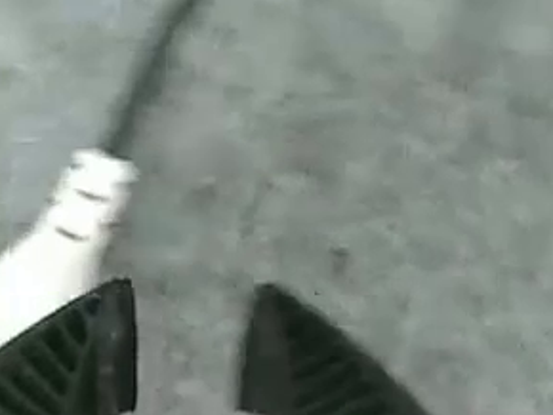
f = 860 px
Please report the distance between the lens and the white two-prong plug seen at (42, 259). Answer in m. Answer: approximately 0.147 m
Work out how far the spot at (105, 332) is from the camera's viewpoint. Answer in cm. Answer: approximately 11.2 cm
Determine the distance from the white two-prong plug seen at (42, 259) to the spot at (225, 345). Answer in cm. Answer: approximately 3.9 cm
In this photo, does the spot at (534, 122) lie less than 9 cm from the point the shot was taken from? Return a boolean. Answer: false
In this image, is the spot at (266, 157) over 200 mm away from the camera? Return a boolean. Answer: false
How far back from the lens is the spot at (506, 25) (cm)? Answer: approximately 15.8 cm
